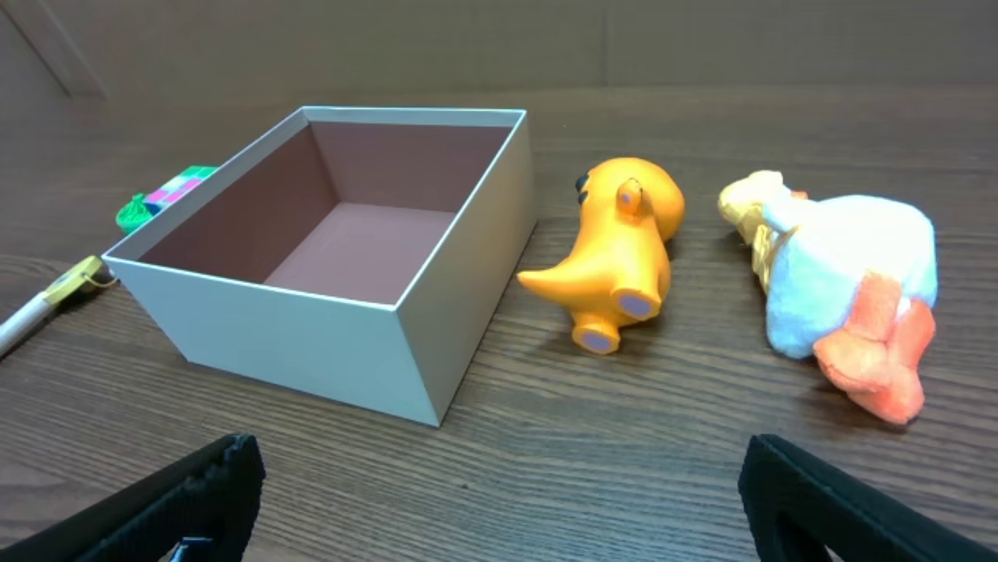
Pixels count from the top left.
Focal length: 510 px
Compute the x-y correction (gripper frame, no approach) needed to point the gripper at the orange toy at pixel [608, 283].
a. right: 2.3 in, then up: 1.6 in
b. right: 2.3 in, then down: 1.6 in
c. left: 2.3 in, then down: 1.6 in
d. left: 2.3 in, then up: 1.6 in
b
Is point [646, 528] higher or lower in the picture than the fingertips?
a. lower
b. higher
a
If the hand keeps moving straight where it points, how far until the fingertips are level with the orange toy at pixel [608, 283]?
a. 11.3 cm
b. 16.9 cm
b
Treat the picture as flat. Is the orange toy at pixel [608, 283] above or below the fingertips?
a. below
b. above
b
